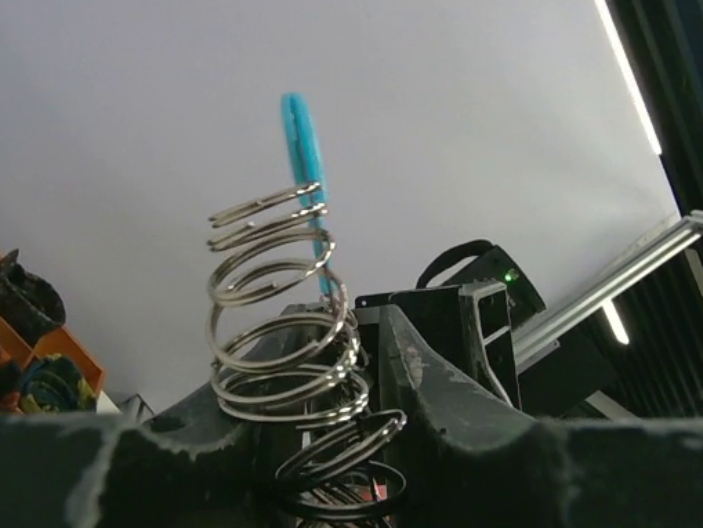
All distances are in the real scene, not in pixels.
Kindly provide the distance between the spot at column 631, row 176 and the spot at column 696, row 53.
155.9 cm

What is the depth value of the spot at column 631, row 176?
90.9 cm

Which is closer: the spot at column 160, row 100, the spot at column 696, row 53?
the spot at column 160, row 100

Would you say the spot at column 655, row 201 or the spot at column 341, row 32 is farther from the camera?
the spot at column 655, row 201

